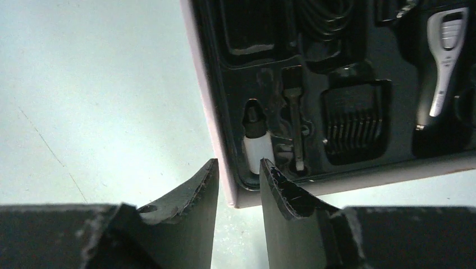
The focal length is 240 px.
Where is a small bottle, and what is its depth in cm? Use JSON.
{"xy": [257, 151], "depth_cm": 18.5}
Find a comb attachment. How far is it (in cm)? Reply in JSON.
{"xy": [356, 121], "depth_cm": 18.5}
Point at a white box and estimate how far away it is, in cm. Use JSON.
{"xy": [222, 139], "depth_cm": 17.6}
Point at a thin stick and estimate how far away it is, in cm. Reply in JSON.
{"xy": [294, 118], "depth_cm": 17.7}
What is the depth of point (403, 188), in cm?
26.3
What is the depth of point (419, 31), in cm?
16.4
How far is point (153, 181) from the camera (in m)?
0.251
